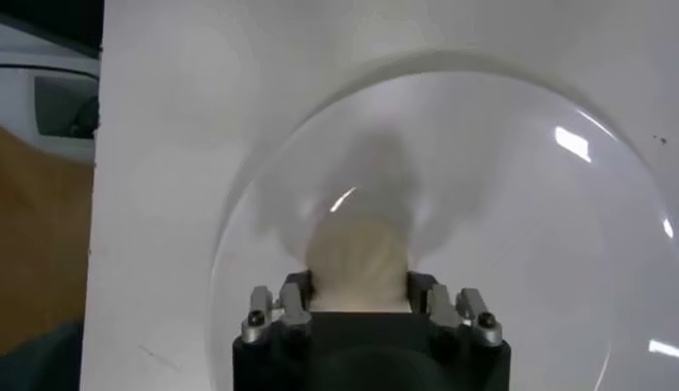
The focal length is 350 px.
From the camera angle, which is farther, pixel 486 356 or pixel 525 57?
pixel 525 57

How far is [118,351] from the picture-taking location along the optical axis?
0.242 metres

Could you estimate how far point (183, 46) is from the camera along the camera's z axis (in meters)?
0.240

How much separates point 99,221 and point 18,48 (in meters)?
0.707

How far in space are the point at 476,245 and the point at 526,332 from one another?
7.3 centimetres

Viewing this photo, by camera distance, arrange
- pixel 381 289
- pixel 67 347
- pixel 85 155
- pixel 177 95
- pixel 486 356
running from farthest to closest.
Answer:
pixel 67 347
pixel 85 155
pixel 177 95
pixel 381 289
pixel 486 356

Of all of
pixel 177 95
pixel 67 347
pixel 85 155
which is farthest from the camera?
pixel 67 347

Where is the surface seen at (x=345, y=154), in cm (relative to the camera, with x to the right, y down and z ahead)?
(0.1, -2.8, 23.1)

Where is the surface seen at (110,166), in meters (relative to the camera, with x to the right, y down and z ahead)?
(-0.162, -0.021, 0.240)

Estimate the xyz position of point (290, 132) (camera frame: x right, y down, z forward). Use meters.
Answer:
(-0.037, -0.045, 0.242)

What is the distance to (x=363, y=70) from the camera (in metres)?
0.243

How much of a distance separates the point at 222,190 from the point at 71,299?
101.8 cm

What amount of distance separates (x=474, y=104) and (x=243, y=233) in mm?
174

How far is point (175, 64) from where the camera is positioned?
0.240 m

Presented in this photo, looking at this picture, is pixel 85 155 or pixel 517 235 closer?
pixel 517 235

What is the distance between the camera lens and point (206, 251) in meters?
0.243

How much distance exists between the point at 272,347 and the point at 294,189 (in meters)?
0.111

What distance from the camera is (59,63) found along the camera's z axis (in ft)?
2.277

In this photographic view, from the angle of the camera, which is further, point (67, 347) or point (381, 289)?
point (67, 347)

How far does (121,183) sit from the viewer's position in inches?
9.47

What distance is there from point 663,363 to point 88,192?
116.6cm

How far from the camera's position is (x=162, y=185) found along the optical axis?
24.1 centimetres

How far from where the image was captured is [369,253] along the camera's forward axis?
220 millimetres
